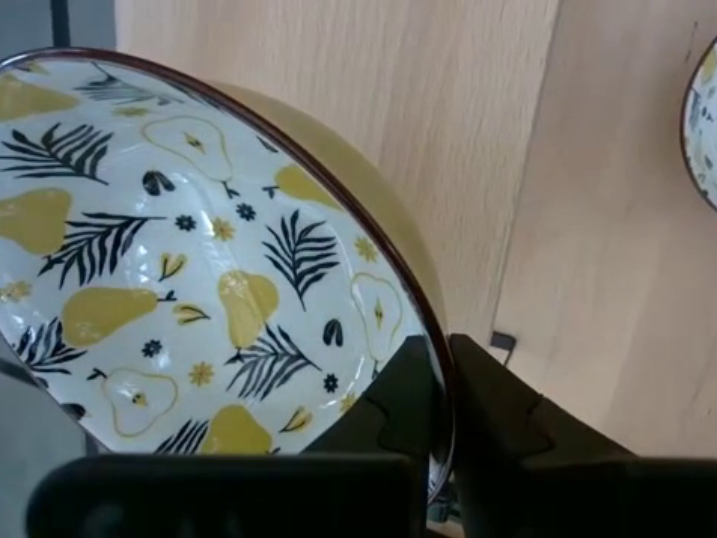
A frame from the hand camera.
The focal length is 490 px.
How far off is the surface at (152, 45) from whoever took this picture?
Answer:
The range from the camera to the surface at (152, 45) is 0.238 meters.
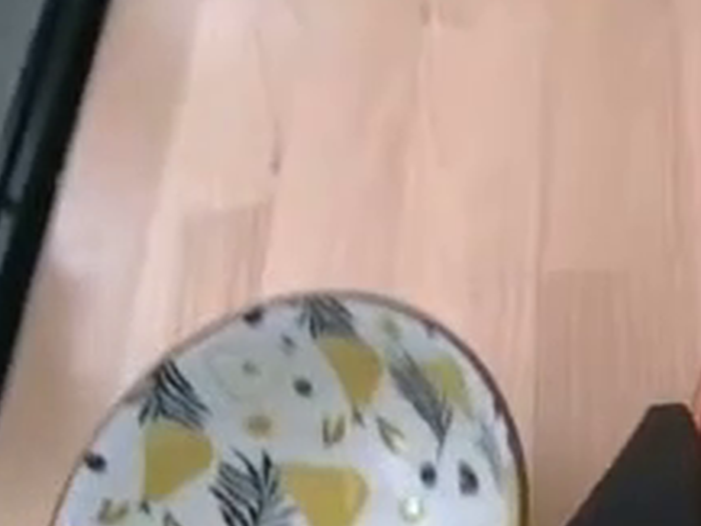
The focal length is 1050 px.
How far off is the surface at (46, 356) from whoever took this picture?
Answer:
The range from the camera to the surface at (46, 356) is 0.389 meters.
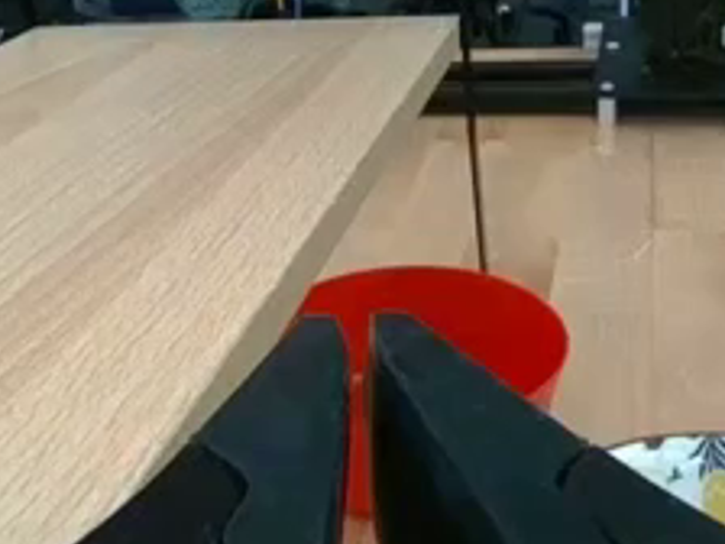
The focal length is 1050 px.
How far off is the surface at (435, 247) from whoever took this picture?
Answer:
The range from the camera to the surface at (435, 247) is 0.575 meters.
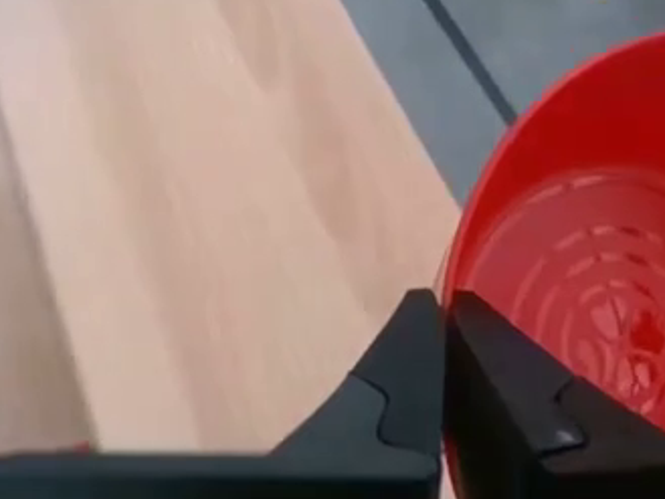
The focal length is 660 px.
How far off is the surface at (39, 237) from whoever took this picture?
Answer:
The range from the camera to the surface at (39, 237) is 0.271 meters.
